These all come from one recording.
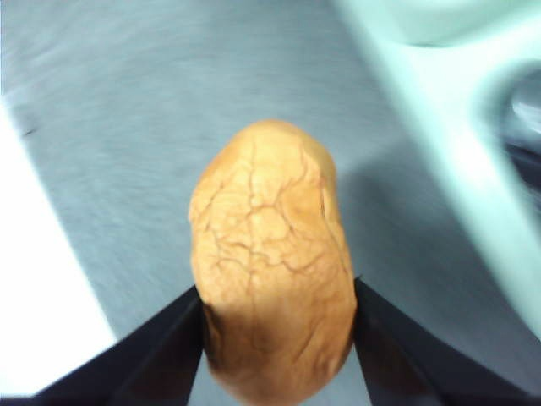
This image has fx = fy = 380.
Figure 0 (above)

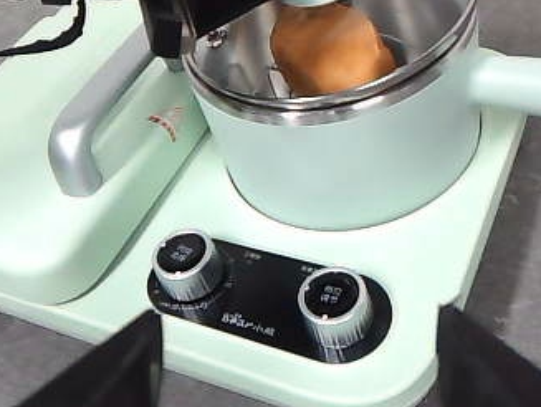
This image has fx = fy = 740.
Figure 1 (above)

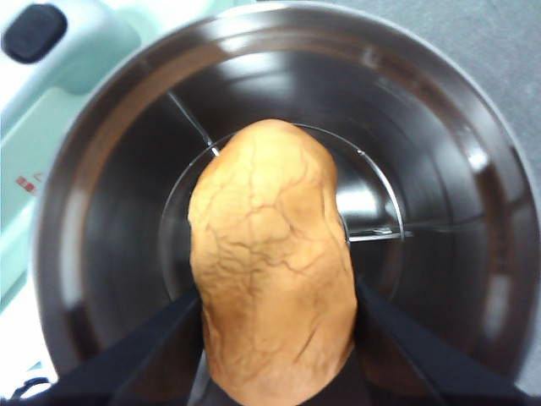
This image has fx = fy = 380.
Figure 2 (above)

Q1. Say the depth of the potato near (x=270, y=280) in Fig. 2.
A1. Approximately 9.8 cm

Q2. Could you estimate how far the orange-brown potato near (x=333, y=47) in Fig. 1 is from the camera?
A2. Approximately 37.2 cm

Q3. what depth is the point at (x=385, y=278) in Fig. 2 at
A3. Approximately 18.0 cm

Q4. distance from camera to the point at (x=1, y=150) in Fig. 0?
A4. Approximately 24.7 cm

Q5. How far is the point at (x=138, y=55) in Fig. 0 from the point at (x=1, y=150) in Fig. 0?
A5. Approximately 10.8 cm

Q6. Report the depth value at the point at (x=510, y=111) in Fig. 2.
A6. Approximately 26.7 cm

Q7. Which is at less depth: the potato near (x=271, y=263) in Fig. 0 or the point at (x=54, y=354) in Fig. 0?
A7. The potato near (x=271, y=263) in Fig. 0

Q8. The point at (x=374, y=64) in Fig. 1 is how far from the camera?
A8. Approximately 37.3 cm

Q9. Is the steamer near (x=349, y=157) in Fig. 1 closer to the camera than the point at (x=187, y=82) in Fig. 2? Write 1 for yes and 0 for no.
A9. 0

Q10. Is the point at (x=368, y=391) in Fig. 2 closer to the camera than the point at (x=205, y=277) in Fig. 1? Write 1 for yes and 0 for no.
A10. 1

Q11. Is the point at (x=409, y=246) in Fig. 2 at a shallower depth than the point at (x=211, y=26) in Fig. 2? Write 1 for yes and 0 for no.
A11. 0

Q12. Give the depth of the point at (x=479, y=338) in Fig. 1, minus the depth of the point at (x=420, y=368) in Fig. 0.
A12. 3.4 cm

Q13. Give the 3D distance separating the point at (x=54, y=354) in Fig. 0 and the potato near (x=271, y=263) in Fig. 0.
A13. Approximately 21.2 cm

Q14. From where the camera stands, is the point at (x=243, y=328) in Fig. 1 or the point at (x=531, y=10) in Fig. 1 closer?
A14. The point at (x=243, y=328) in Fig. 1

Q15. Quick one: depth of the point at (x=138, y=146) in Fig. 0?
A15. Approximately 23.9 cm

